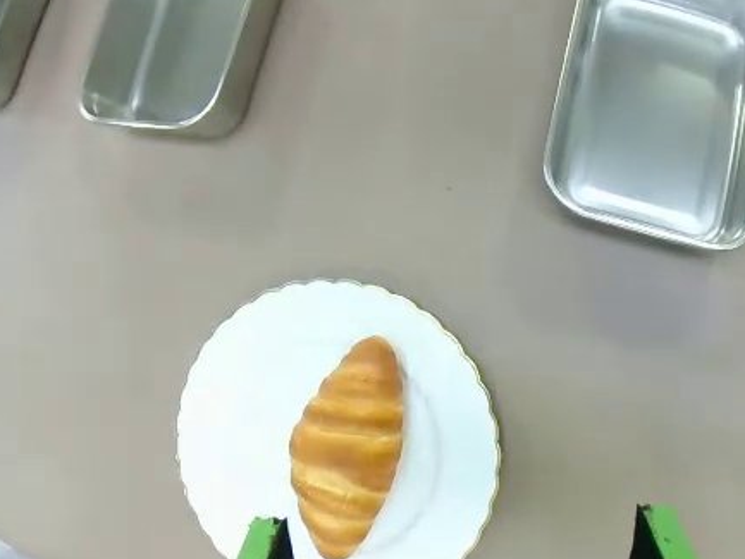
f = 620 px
> Planning a pinch grasp: is the bread at (346, 448) narrower than the 3cm finger gap?
No.
> How long is the bread at (346, 448) please, in centimetres?
12.7
> From this vantage point, how far off is the container at (668, 93), in centimetres?
36.3
> Report the depth value at the bread at (346, 448). In centimetres, please.
36.3
